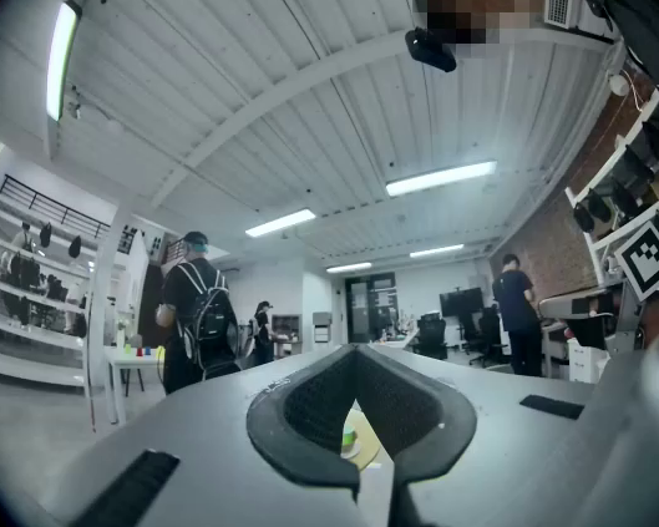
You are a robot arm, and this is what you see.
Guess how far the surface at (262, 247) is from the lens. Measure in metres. 4.430 m
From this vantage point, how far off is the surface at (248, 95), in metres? 1.196 m
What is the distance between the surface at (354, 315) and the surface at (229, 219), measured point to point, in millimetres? 3816 mm
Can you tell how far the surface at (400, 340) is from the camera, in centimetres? 287.1 cm
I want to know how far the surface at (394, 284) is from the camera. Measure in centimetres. 497.9 cm
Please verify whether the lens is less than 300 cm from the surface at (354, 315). no
